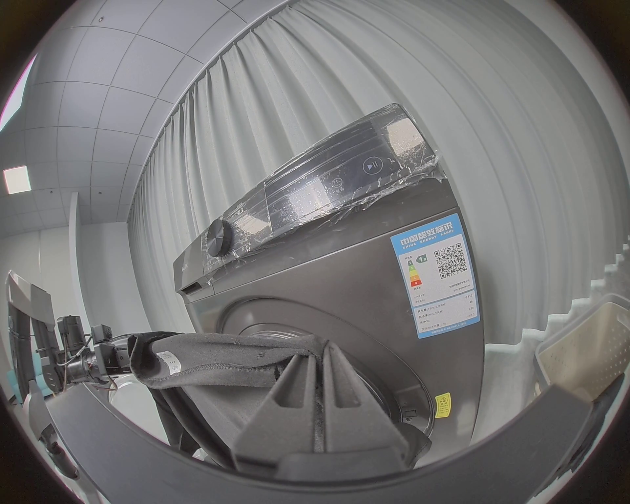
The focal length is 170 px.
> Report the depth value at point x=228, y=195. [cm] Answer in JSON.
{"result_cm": 96.8}
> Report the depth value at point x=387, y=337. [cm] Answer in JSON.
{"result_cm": 16.6}
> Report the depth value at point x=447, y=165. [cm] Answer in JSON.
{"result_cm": 56.4}
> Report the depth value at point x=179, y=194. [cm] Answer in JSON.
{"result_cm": 123.7}
